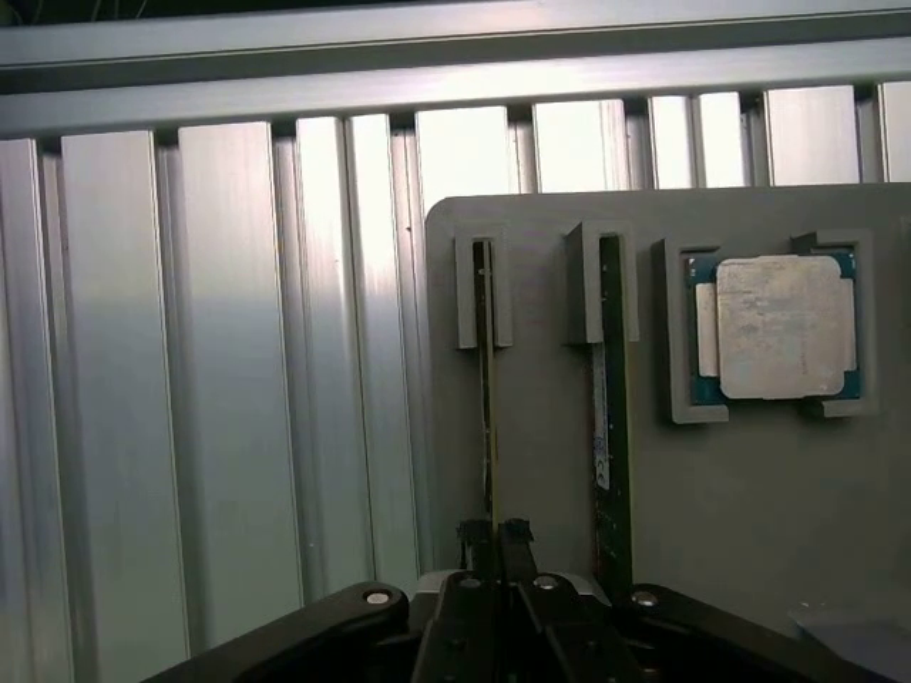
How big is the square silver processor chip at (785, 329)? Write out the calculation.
Physical size ≈ 4.3 cm
Edges: (783, 256), (787, 397)
Apparent size = √((787 - 783)² + (397 - 256)²) = 141 px
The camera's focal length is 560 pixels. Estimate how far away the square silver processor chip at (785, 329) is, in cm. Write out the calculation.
Distance from the camera = focal length × physical size / apparent size = 560 × 4.3 / 141 = 17.1 cm
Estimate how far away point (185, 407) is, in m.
0.19
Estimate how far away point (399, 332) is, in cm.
18.8
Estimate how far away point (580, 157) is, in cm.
18.9
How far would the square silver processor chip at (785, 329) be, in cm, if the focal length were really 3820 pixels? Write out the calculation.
Distance from the camera = focal length × physical size / apparent size = 3820 × 4.3 / 141 = 116.5 cm
